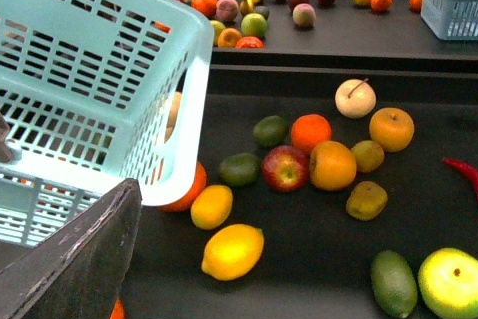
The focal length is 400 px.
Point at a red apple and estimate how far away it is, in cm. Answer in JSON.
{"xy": [285, 167], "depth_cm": 66.4}
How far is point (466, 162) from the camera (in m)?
0.76
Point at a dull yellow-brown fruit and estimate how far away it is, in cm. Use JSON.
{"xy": [366, 201], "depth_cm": 62.5}
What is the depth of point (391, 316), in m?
0.50
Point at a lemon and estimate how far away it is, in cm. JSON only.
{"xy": [233, 251], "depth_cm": 52.9}
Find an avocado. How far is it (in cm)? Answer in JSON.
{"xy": [393, 283], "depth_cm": 49.7}
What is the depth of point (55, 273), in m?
0.07
